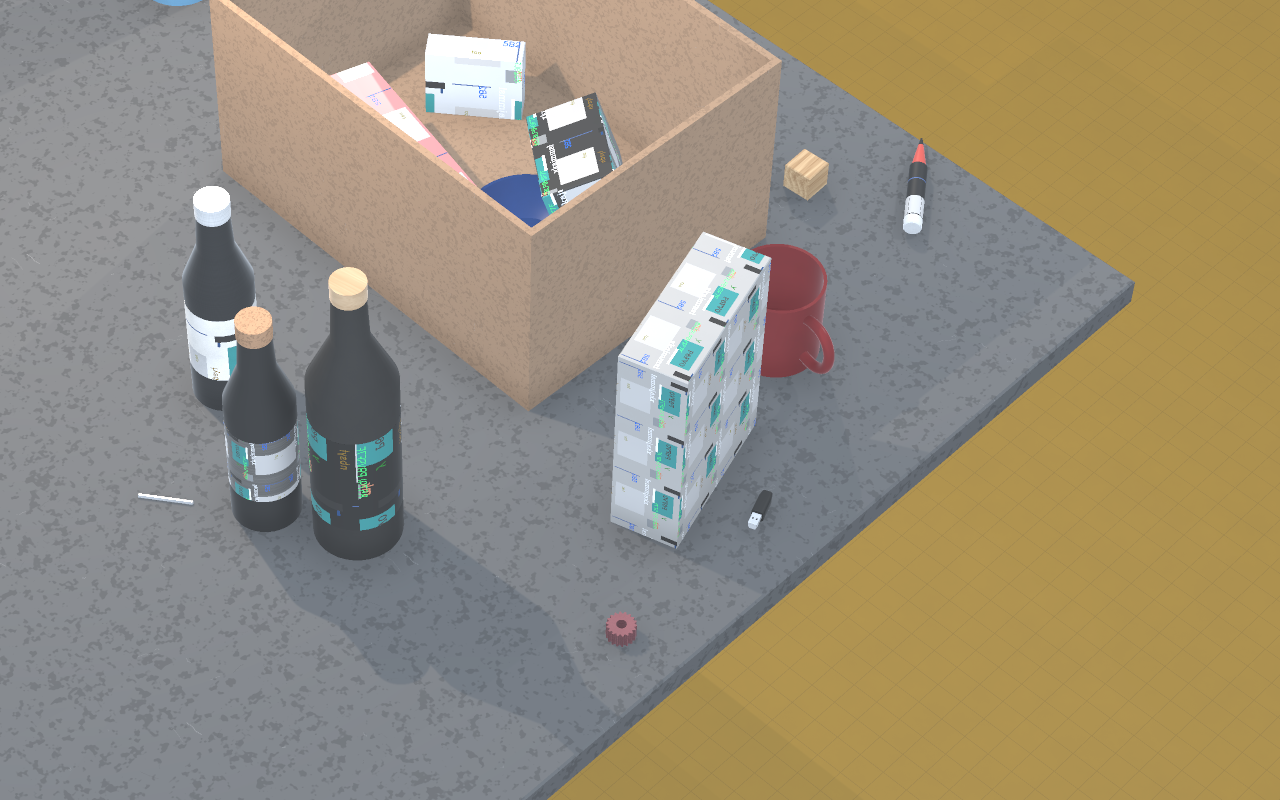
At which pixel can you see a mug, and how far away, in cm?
[795,313], 291.6 cm

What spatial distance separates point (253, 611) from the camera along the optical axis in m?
2.79

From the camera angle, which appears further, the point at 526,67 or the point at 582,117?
the point at 526,67

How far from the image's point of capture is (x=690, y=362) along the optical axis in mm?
2703

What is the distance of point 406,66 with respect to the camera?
3.21m

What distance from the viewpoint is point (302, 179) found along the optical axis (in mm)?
3012

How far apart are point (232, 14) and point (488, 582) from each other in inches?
21.56

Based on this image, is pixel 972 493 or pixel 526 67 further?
pixel 972 493

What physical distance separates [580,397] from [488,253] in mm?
181

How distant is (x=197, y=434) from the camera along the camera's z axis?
291.2 centimetres

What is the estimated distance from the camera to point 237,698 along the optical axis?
2.73m

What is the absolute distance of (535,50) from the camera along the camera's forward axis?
10.449 ft

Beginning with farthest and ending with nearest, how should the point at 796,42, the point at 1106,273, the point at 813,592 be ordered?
the point at 796,42 → the point at 813,592 → the point at 1106,273

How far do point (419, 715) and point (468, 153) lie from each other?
0.63 meters

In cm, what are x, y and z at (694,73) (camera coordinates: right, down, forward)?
(4.8, -28.9, 301.4)

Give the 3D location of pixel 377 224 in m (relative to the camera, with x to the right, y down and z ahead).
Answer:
(-0.228, -0.152, 2.956)

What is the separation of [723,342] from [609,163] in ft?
0.90

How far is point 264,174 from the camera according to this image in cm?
306.0

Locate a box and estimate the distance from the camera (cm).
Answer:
[688,389], 269.5 cm
